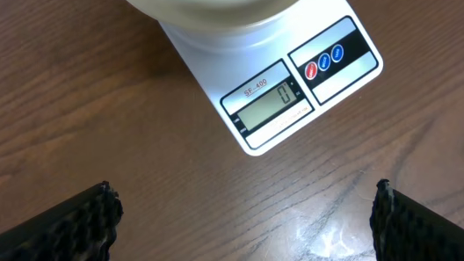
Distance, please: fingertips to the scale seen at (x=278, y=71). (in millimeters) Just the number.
171
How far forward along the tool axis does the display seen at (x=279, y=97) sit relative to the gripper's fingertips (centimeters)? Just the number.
15.9
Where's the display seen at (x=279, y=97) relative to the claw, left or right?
right
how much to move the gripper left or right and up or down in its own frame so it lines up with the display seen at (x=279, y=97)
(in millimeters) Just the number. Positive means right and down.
[29, 35]
